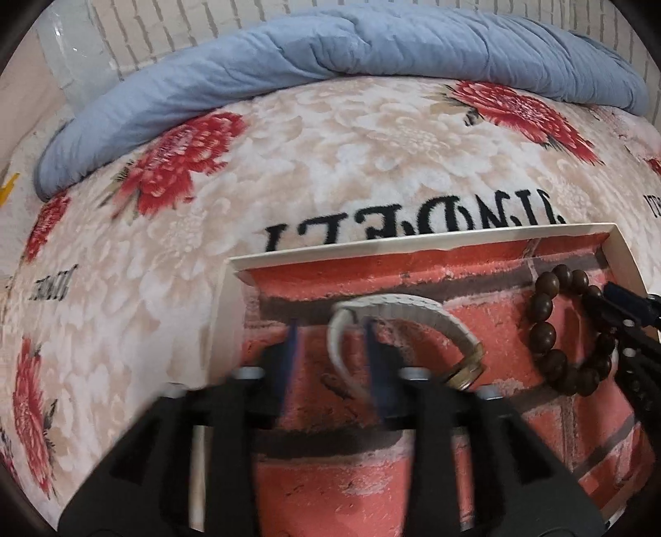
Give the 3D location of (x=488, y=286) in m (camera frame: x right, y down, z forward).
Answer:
(0.103, 0.015, 0.145)

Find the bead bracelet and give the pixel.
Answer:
(545, 331)

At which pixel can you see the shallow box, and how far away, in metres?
(413, 244), 0.139 metres

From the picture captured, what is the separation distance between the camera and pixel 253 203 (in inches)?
8.50

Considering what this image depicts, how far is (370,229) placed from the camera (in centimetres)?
18.4

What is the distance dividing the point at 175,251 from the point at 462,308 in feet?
0.762

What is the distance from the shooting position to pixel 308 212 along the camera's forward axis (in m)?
0.200

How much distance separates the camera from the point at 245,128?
313mm

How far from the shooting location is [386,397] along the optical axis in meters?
0.072

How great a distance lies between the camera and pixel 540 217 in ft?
0.552

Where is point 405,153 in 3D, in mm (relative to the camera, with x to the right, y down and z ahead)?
(72, -106, 224)

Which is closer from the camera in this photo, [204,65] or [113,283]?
[113,283]

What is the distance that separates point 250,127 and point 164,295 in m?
0.256

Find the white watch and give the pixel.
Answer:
(403,326)

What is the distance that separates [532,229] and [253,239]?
0.674 ft

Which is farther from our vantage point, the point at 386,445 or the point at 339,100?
the point at 339,100

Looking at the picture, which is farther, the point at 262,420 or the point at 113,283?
the point at 113,283

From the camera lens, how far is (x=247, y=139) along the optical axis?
29.2cm

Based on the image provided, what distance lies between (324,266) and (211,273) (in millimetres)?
94

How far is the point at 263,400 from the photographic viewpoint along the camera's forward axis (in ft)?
0.232
